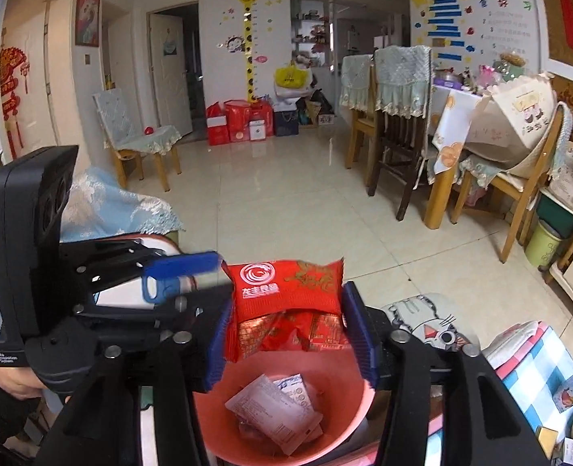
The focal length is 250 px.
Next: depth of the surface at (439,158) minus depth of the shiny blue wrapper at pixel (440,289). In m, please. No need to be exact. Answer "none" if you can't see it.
none
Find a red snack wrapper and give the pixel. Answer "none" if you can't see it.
(288,290)
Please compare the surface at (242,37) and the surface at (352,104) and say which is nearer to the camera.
surface at (352,104)
